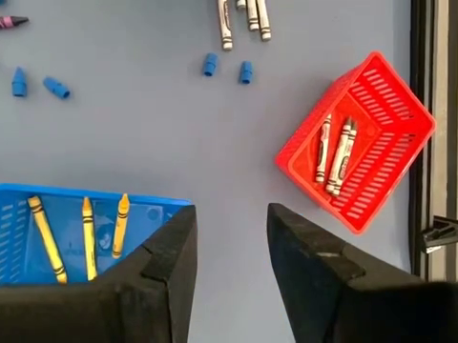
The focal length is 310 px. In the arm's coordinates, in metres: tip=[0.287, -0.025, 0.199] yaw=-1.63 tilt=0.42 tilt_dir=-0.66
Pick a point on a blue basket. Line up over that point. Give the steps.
Blue basket: pixel (8, 233)
Spot straight below the gripper: (164, 185)
Offset right in the image ≈ -0.128 m
Offset up in the image ≈ -0.034 m
Image right, in the arm's axes = (cos(yaw), sin(yaw)) = (cos(-1.63), sin(-1.63)) = (-0.059, -0.998)
Image up, in the arm's axes = (-sin(yaw), cos(yaw)) = (0.998, -0.059)
Move = offset right * image right + offset up * image up = -0.128 * (-0.059, -0.998) + (-0.034) * (0.998, -0.059) = (-0.026, 0.130) m
New position = tip + move = (0.287, -0.025) + (-0.026, 0.130) = (0.261, 0.105) m
Distance to move = sqrt((-0.026)^2 + 0.130^2) = 0.133 m
Lined up before the move (within 0.02 m)? 0.133 >= 0.02, so no
